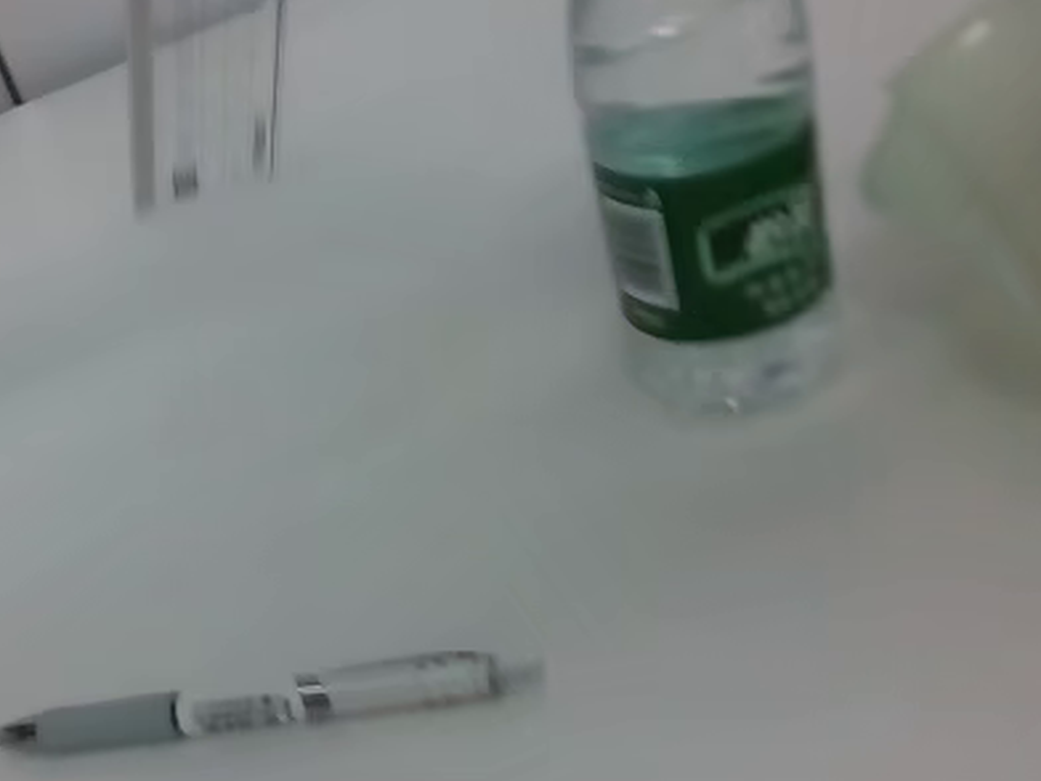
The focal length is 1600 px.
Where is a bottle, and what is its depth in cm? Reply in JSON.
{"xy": [694, 65], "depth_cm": 39.8}
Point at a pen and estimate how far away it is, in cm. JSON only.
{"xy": [439, 678], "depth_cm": 40.1}
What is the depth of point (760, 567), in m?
0.409
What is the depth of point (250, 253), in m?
0.623
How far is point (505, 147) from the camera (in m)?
0.633
